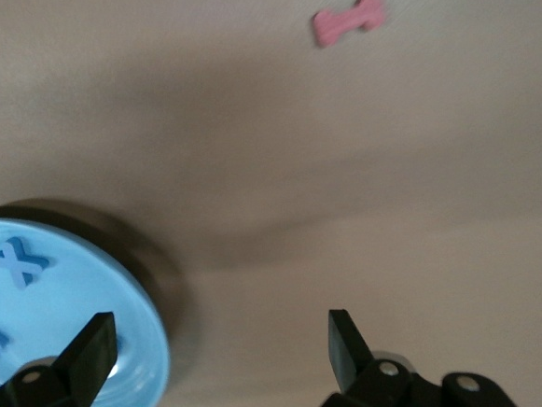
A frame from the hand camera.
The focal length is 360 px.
1. Is the gap between the fingertips and the plate near (87, 287) smaller than 7.5 in? Answer in JSON.
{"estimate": true}
